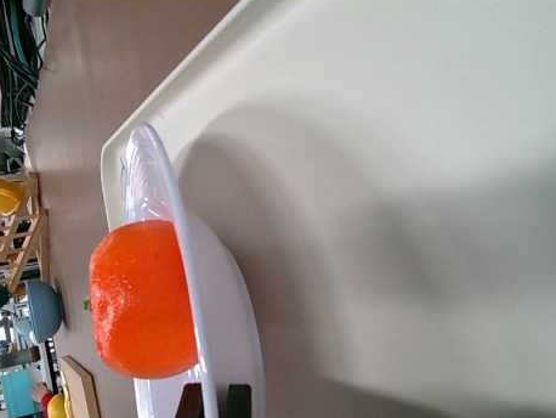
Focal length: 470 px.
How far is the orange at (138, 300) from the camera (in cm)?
20.3
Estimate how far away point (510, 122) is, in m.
0.103
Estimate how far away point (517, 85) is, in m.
0.101
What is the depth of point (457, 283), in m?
0.122
